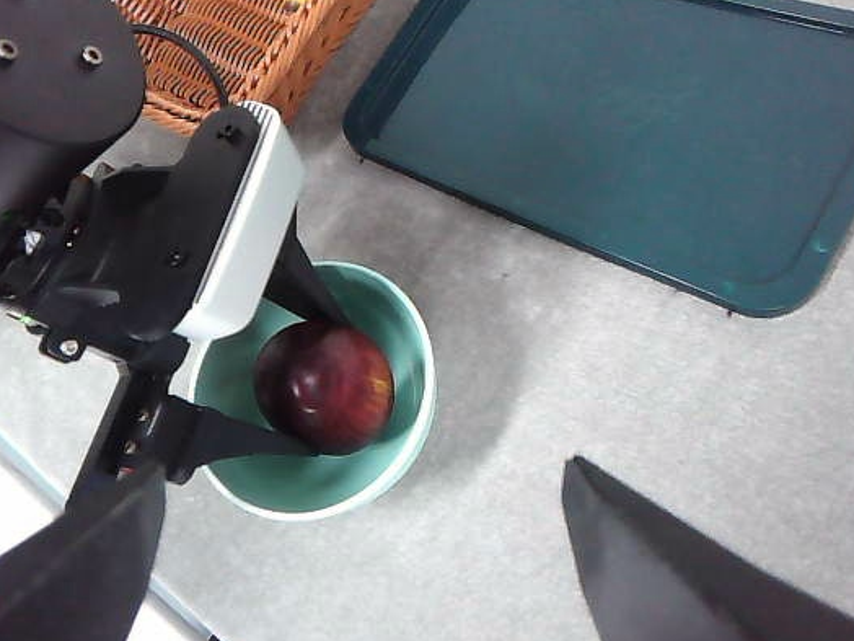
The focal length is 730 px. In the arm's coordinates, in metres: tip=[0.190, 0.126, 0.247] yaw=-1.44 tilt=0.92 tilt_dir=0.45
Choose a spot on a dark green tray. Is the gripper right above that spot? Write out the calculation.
Dark green tray: pixel (644, 113)
Spot straight below the gripper: (565, 610)
Offset right in the picture ≈ 0.070 m
Offset up in the picture ≈ 0.234 m
Picture right, in the arm's axes = (cos(yaw), sin(yaw)) = (cos(-1.44), sin(-1.44)) = (0.130, -0.991)
Picture up, in the arm's axes = (-sin(yaw), cos(yaw)) = (0.991, 0.130)
Move = offset right × picture right + offset up × picture up = 0.070 × (0.130, -0.991) + 0.234 × (0.991, 0.130) = (0.241, -0.039) m
New position = tip + move = (0.190, 0.126) + (0.241, -0.039) = (0.431, 0.087) m
Distance to move = √(0.241² + (-0.039)²) = 0.244 m
Lined up (within 0.02 m)? 0.244 ≥ 0.02, so no
